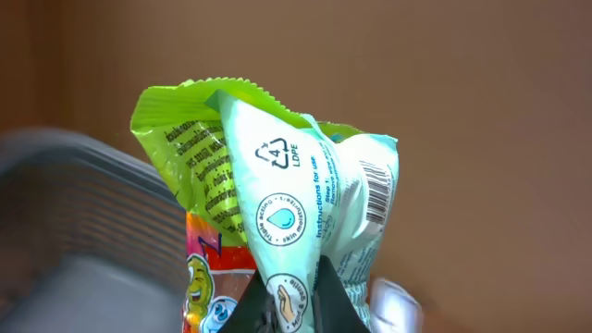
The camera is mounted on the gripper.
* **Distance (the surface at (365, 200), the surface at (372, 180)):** 9 mm
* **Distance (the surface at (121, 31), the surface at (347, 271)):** 614 mm
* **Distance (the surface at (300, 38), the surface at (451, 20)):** 221 mm
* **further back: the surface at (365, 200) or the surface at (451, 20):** the surface at (451, 20)
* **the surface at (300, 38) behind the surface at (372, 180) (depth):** 367 mm
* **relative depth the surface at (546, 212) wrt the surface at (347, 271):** 455 mm
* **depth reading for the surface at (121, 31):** 537 mm
